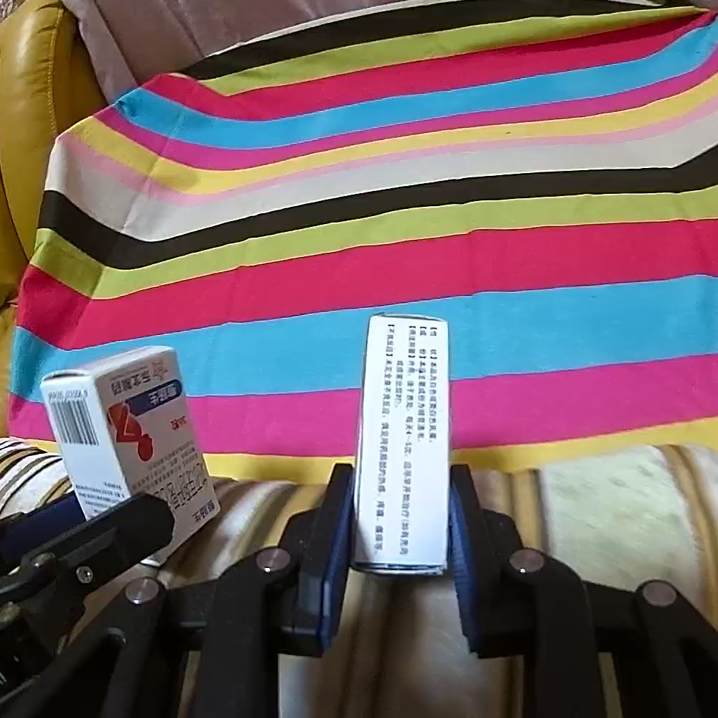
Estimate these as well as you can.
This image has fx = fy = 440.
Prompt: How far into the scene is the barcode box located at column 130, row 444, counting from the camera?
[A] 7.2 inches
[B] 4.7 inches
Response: [B]

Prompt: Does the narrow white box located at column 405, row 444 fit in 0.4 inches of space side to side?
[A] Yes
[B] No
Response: [B]

